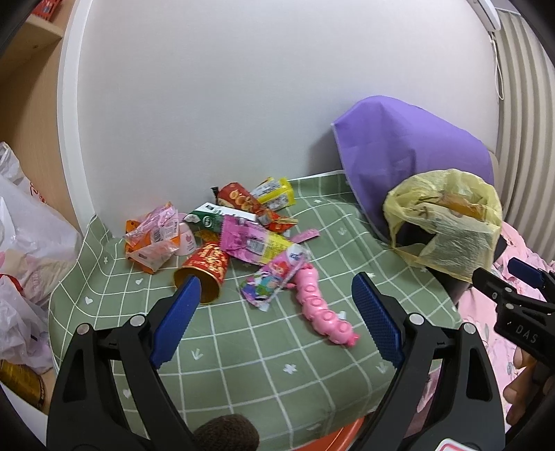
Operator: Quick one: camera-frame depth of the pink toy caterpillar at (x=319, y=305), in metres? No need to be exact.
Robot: Looks like 0.24m.
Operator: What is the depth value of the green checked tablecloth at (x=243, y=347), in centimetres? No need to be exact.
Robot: Close to 21cm.
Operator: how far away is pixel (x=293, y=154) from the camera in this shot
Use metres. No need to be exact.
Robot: About 0.43m.
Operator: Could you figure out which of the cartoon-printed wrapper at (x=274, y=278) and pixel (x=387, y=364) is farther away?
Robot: The cartoon-printed wrapper at (x=274, y=278) is farther.
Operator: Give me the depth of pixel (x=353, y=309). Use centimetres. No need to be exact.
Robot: I'd estimate 26cm.
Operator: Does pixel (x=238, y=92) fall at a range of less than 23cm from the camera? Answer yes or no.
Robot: no
